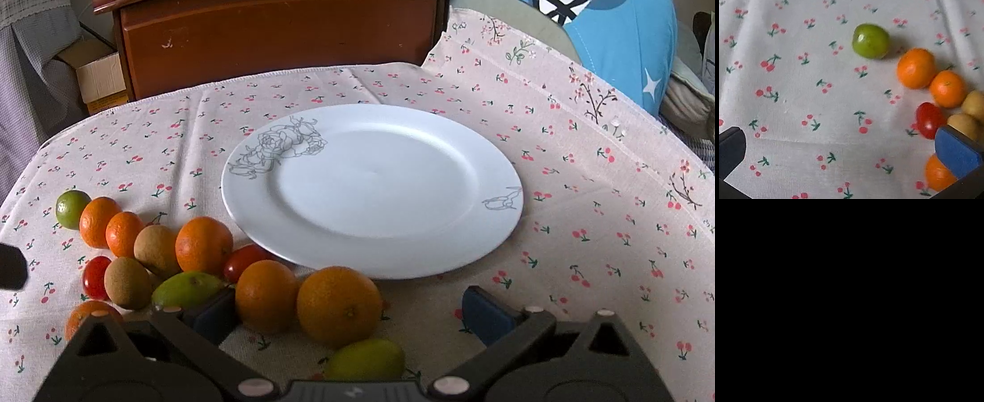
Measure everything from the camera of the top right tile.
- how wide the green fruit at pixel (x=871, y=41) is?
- About 3.2 centimetres.
